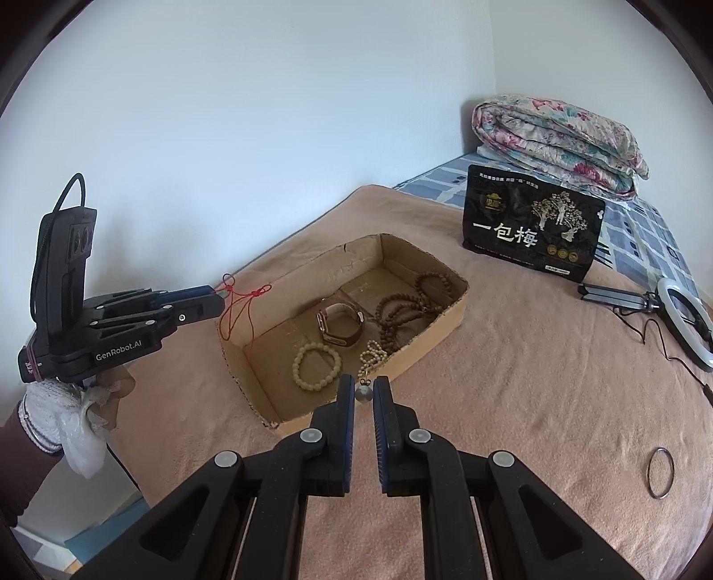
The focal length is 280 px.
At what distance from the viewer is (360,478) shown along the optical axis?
220 mm

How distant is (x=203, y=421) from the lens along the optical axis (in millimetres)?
271

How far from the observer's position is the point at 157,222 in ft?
1.065

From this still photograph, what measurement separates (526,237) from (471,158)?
2.457 feet

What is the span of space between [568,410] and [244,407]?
371 millimetres

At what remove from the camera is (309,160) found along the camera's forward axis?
1.611ft

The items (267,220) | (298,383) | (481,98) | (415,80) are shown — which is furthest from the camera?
(481,98)

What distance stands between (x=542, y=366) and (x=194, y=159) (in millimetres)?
567

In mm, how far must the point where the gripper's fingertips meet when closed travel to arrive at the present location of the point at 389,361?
113

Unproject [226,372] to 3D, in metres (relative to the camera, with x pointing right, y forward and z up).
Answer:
(-0.170, 0.318, -0.080)

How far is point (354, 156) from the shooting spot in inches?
22.54

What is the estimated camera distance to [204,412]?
27.9cm

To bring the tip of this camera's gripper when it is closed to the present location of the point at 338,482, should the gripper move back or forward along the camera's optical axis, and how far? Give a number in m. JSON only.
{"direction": "back", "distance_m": 0.069}

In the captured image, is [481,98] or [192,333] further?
[481,98]

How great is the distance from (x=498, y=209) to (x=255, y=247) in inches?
17.19

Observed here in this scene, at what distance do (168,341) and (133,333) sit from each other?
30.3cm

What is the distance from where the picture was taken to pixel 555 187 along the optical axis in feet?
0.977

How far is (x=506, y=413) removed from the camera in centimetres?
24.1

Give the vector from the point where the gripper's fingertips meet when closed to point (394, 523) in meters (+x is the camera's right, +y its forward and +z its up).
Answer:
(0.030, 0.056, -0.149)

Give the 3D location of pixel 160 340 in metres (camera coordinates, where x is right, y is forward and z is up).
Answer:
(-0.127, 0.141, -0.019)

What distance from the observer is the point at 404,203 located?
1.875 feet

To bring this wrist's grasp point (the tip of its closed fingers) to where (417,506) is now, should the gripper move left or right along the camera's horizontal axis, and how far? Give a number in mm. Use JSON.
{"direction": "right", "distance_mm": 51}

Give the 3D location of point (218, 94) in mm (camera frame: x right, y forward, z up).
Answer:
(-222, 290, 341)

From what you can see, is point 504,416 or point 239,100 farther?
point 239,100

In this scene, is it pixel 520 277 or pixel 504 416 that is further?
pixel 520 277

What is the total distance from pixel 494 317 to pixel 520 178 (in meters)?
0.219

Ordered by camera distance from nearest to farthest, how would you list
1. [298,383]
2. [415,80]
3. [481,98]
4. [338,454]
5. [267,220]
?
[338,454] < [298,383] < [267,220] < [415,80] < [481,98]
